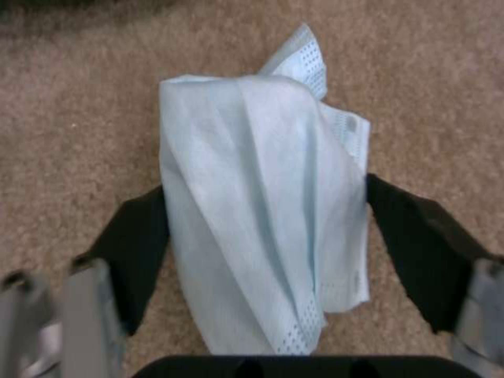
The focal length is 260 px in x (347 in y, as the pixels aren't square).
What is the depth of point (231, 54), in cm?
15.2
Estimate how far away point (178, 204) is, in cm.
10.3
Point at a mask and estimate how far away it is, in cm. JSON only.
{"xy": [242, 216], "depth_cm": 9.8}
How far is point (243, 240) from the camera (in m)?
0.098
